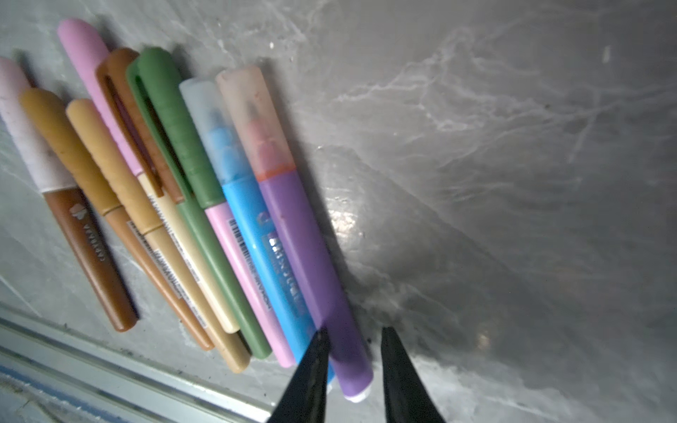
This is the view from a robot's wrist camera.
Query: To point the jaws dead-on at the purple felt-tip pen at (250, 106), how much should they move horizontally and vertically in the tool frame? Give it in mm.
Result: 36 mm left and 79 mm up
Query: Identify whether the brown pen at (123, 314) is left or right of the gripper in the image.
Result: Left
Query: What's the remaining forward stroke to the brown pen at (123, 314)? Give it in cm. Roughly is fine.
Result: 3 cm
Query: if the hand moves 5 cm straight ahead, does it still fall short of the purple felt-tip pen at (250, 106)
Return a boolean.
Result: False
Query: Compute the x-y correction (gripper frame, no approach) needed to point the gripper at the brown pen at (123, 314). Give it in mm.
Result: 132 mm left and 27 mm down
